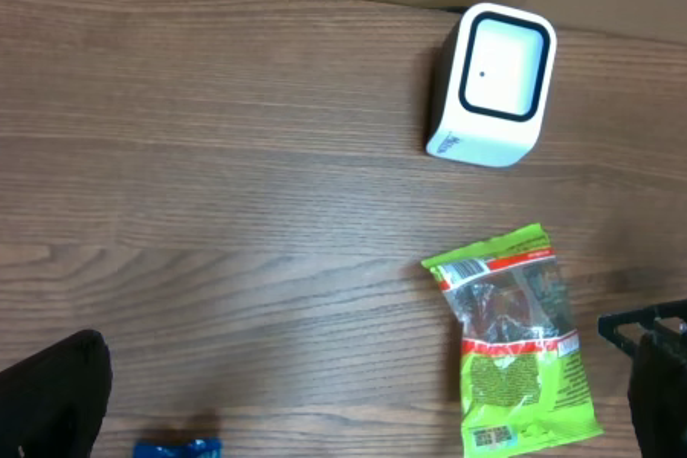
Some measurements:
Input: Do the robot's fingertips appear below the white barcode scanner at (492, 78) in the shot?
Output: Yes
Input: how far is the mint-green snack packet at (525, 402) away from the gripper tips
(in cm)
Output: 34.5 centimetres
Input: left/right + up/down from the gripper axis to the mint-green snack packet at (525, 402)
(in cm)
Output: 12.7 centimetres to the right, 25.0 centimetres down
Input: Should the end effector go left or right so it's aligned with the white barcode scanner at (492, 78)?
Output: Right
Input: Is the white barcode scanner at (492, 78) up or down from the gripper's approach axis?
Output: Down
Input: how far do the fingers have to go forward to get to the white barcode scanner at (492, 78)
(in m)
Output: 0.344 metres
